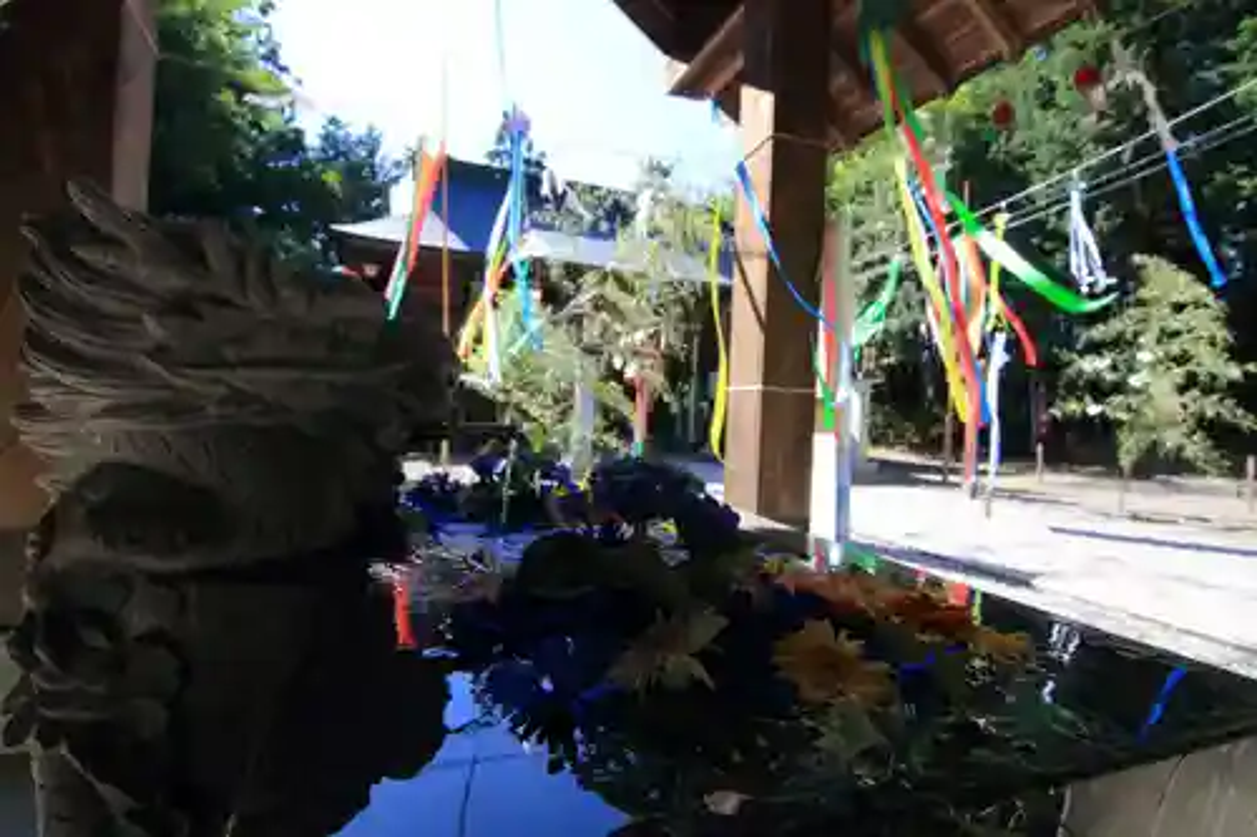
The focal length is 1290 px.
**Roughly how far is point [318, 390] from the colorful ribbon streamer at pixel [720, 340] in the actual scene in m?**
2.75 metres

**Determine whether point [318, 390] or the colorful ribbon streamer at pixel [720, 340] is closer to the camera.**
point [318, 390]

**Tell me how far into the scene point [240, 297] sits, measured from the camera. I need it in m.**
2.19 metres

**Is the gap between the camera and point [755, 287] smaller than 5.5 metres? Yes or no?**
yes

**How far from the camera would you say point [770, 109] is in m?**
3.76 metres

